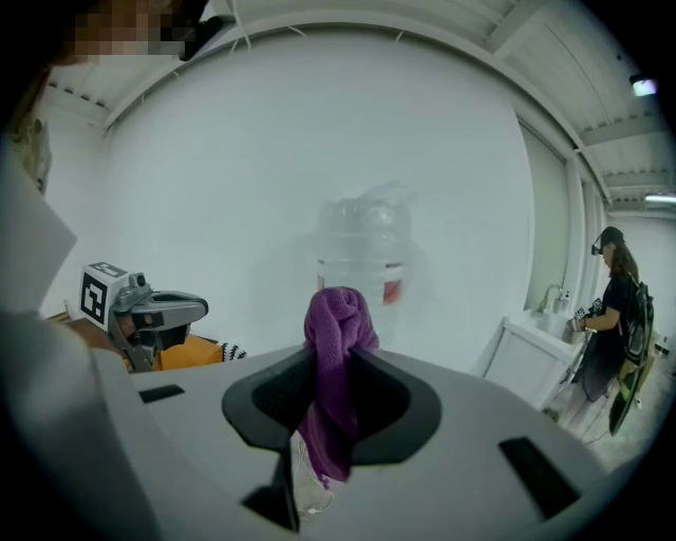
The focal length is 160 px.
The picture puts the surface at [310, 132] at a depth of 25 inches.
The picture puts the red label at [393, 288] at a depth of 16 inches.
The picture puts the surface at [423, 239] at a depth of 28 inches.
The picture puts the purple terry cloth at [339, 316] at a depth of 4 inches.
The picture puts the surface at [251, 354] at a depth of 31 inches.
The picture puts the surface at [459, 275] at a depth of 29 inches.
